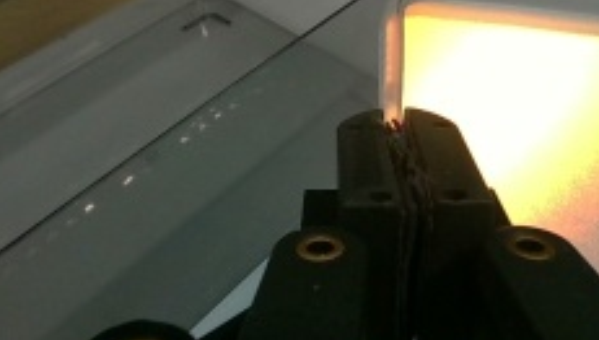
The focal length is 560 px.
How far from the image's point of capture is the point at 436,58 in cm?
10.6

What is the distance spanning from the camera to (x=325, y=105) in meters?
0.206

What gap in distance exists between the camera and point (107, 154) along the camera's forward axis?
280 millimetres

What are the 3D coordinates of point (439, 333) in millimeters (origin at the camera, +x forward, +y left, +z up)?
(83, -21, -24)

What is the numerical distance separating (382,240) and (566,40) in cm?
6.2

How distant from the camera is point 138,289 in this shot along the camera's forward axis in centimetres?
18.1

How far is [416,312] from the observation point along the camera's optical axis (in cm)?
8.4

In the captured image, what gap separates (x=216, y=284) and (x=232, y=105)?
0.083m

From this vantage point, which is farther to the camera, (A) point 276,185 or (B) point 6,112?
(B) point 6,112

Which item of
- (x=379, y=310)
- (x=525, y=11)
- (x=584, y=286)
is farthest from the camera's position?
(x=525, y=11)

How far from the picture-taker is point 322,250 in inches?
2.90

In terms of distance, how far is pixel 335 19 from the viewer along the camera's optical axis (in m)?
0.178

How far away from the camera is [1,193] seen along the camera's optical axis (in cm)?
26.9

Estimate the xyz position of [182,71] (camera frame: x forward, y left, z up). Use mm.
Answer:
(314, 64, 55)

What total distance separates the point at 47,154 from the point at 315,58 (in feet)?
0.536

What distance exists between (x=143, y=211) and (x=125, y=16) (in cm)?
22.2

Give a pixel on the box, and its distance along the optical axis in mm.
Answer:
(115, 141), 284 mm

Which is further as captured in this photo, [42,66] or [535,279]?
[42,66]
